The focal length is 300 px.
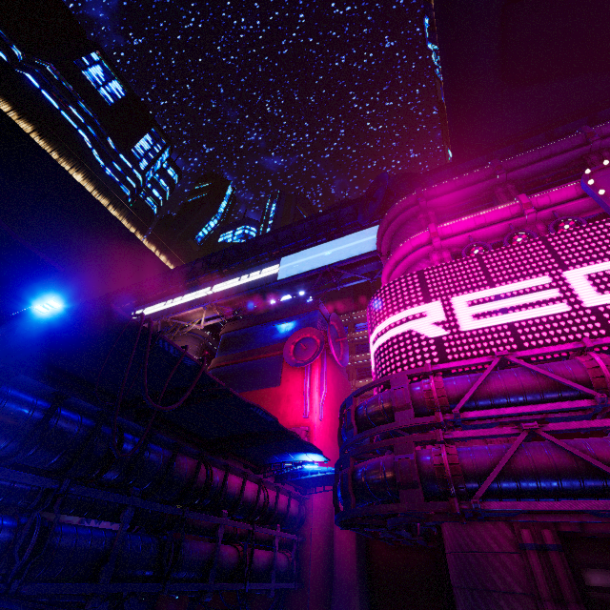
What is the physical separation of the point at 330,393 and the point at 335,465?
1519 cm

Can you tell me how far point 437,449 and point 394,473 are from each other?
5.39ft

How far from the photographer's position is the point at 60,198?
69.7 meters

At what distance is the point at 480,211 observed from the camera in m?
18.9

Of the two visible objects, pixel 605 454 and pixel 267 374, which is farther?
pixel 267 374

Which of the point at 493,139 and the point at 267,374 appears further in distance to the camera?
the point at 493,139

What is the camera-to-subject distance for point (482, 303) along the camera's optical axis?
1413 cm

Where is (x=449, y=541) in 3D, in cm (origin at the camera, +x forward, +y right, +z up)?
(1228, 581, -954)

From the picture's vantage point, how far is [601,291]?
1221 centimetres

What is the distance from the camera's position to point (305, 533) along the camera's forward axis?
64.7 ft

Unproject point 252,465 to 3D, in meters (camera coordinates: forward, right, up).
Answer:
(15.82, -2.74, -8.33)

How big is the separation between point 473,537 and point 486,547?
50cm

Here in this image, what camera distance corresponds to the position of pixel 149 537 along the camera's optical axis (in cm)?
1119

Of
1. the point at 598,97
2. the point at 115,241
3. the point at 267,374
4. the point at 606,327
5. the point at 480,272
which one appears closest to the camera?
the point at 606,327

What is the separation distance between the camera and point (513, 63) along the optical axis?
40.0 meters

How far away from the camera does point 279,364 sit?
2991cm

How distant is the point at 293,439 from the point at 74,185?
88787 millimetres

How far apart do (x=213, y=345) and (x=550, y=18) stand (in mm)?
59421

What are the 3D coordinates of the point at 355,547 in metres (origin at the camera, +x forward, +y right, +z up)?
(19.59, 3.21, -15.58)

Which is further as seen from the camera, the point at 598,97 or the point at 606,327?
the point at 598,97

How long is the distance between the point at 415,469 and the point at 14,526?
11.2m

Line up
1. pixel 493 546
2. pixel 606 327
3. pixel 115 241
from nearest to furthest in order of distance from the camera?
pixel 493 546, pixel 606 327, pixel 115 241

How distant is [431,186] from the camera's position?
22.5 metres
